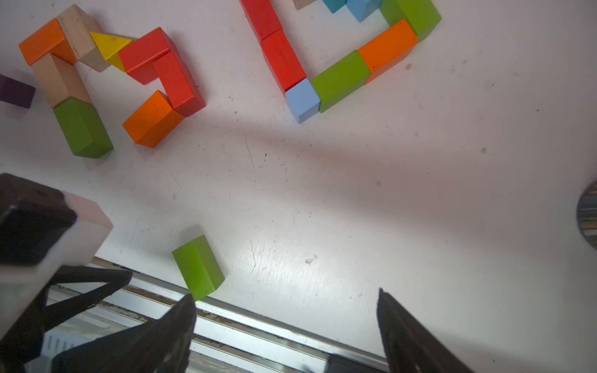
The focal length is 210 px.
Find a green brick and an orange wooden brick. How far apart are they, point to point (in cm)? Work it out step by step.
Green brick: at (347, 74), depth ≈ 23.6 cm
Orange wooden brick: at (148, 126), depth ≈ 25.0 cm
Offset across the image ≈ 23.9 cm
Depth offset = 25.0 - 23.6 = 1.4 cm
Straight-line distance = √(offset across the image² + depth offset²) = √(23.9² + 1.4²) = 23.9 cm
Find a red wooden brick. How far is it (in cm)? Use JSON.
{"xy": [175, 75], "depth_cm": 24.7}
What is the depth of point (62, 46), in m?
0.262
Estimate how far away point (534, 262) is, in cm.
24.5
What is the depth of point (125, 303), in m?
0.271
